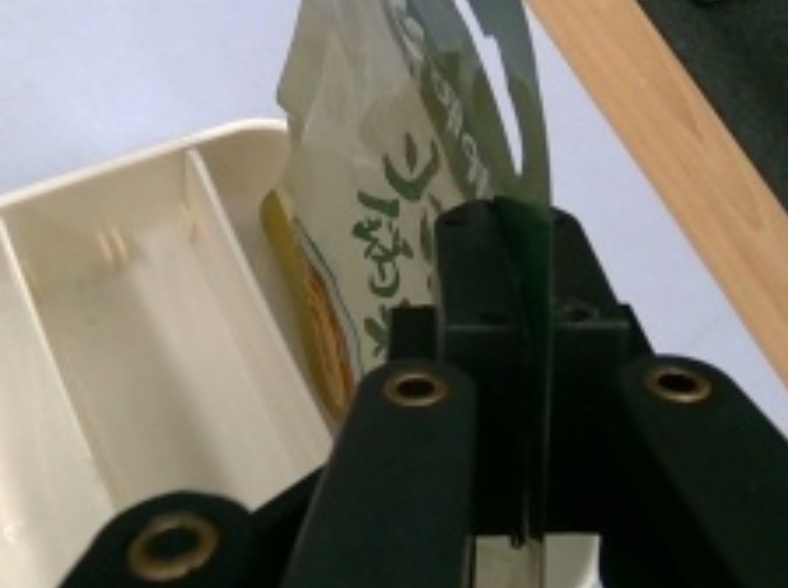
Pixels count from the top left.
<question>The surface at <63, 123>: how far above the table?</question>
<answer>~0 mm.</answer>
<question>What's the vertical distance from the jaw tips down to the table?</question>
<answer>~156 mm.</answer>
